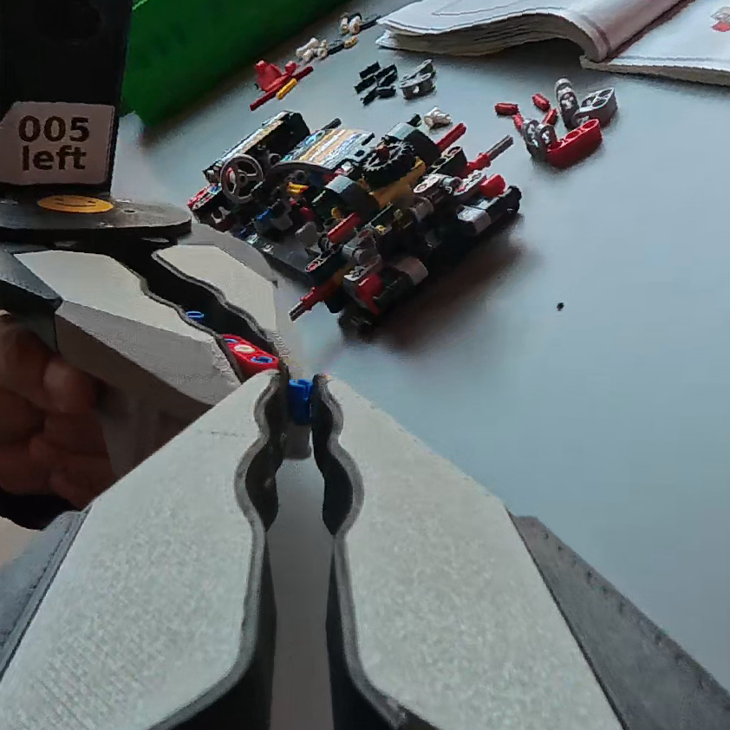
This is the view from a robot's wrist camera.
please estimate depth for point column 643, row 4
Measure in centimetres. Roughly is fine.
About 38 cm.

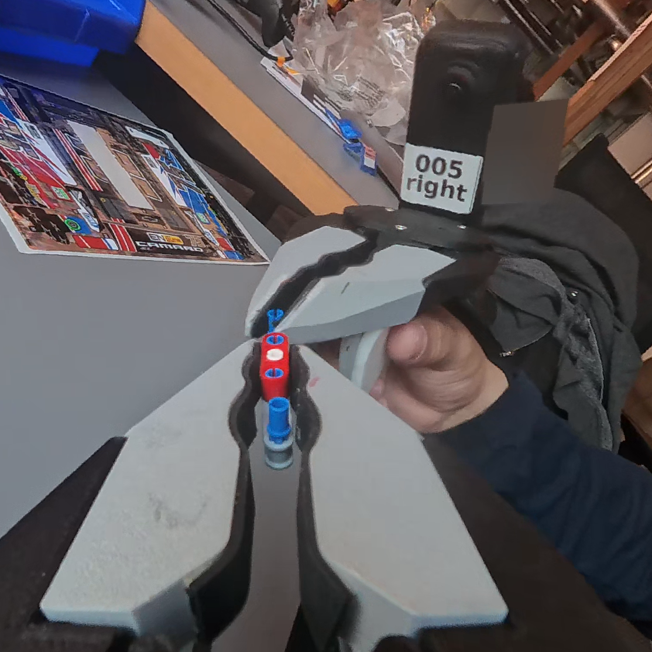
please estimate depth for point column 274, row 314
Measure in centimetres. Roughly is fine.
About 15 cm.

